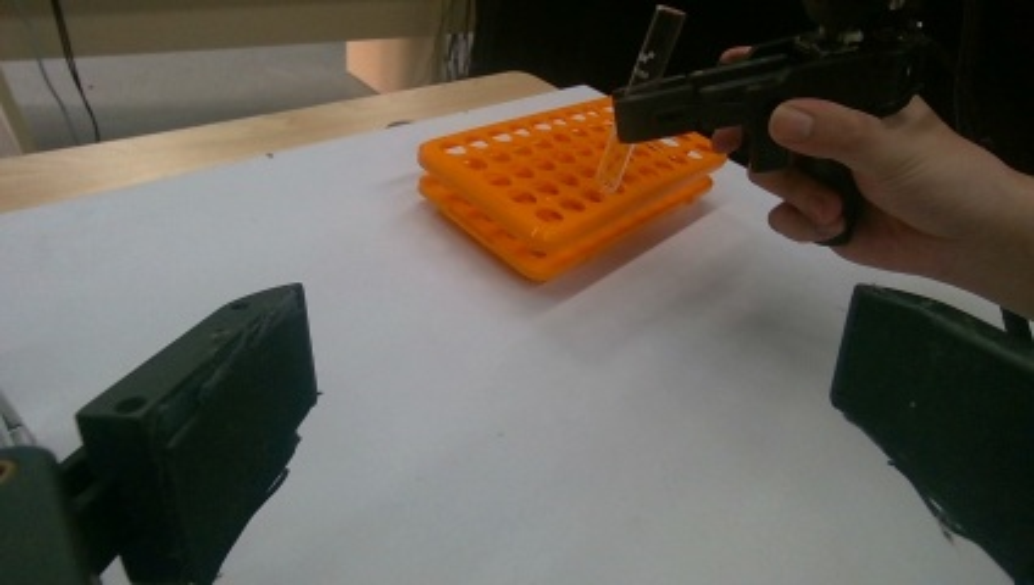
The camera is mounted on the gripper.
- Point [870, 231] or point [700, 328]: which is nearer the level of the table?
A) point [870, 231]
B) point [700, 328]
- B) point [700, 328]
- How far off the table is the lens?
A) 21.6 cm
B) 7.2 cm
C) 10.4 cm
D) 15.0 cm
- A) 21.6 cm
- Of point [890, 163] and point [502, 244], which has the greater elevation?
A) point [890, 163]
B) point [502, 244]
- A) point [890, 163]
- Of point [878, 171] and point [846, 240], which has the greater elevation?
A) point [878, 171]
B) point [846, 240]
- A) point [878, 171]
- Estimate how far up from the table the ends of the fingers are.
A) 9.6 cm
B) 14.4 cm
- B) 14.4 cm
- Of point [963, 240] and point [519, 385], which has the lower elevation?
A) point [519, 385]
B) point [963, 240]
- A) point [519, 385]
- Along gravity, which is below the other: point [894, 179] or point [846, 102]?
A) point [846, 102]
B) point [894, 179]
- B) point [894, 179]
